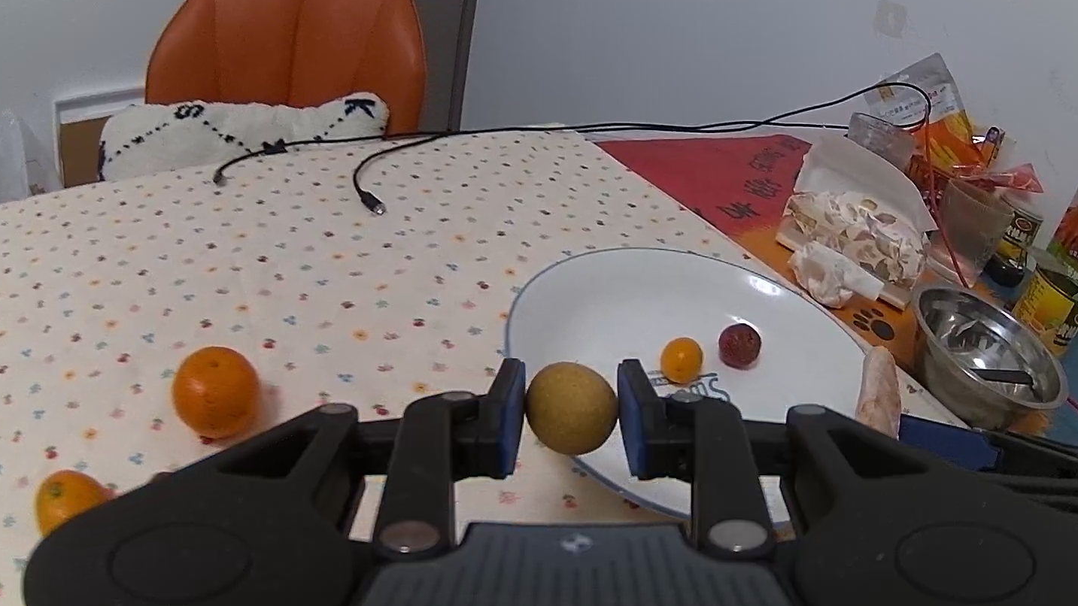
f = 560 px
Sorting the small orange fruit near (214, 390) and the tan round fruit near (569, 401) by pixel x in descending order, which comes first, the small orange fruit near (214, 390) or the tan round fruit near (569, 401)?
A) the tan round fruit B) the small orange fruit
A)
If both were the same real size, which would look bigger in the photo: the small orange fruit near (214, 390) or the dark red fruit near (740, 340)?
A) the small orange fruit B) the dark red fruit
A)
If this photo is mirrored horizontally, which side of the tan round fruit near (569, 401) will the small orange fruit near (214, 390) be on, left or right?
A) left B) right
B)
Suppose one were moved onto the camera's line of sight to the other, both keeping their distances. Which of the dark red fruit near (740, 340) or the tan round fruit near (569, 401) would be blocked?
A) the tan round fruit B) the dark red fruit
B)
